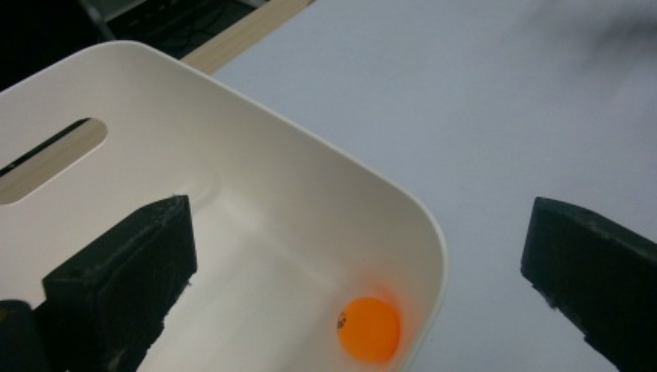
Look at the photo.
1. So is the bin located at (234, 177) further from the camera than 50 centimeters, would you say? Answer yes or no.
no
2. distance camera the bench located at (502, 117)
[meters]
approximately 0.355 meters
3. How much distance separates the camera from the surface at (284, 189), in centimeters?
approximately 23.0 centimeters
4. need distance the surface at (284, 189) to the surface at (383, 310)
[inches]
approximately 4.1 inches
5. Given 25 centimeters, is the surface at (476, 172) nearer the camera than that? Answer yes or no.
no
